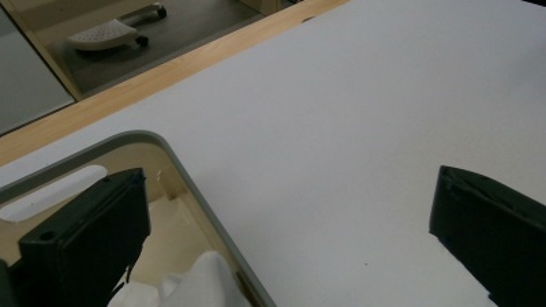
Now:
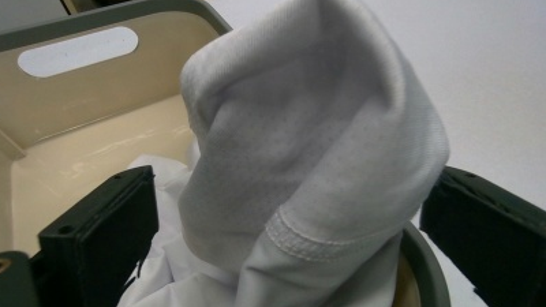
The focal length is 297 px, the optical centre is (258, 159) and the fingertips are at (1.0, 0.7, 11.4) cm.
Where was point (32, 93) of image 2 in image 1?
[13, 235]
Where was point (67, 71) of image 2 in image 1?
[40, 212]
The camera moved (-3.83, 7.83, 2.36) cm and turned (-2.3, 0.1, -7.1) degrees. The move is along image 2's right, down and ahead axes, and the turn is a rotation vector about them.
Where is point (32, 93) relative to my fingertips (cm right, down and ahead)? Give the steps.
Match in image 1: (13, 235)
Lens distortion: small
Corrected for the turn = (13, 235) rotated by (2.3, -0.1, 7.1) degrees = (7, 192)
Parallax in y = 192 - 93 = 99 px
Pixels from centre = 192 - 159 = 33 px
Depth = (focal length * move down - pixels from centre * move ahead) / parallax = (297 * 7.83 - 33 * 2.36) / 99 = (2325.51 - 77.88) / 99 = 2247.63 / 99 = 22.7 cm
Right of the camera ~ -17.5 cm
Down from the camera ~ -5.1 cm
From the fingertips = (right, down, depth) - fingertips = (-17.5, -5.1, 22.7) - (1.0, 0.7, 11.4) = (-18.5, -5.8, 11.3) cm
Between the fingers? no
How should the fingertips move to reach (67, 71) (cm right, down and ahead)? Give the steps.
Match in image 1: (40, 212)
Lens distortion: small
Corrected for the turn = (40, 212) rotated by (2.3, -0.1, 7.1) degrees = (36, 173)
Parallax in y = 173 - 71 = 102 px
Pixels from centre = 173 - 159 = 14 px
Depth = (focal length * move down - pixels from centre * move ahead) / parallax = (297 * 7.83 - 14 * 2.36) / 102 = (2325.51 - 33.04) / 102 = 2292.47 / 102 = 22.5 cm
Right of the camera = (x - centre x) * depth / focal length = (67 - 258) * 22.5 / 297 = -14.5 cm
Down from the camera = (y - centre y) * depth / focal length = (71 - 159) * 22.5 / 297 = -6.7 cm
From the fingertips = (right, down, depth) - fingertips = (-14.5, -6.7, 22.5) - (1.0, 0.7, 11.4) = (-15.5, -7.4, 11.1) cm
Between the fingers? no
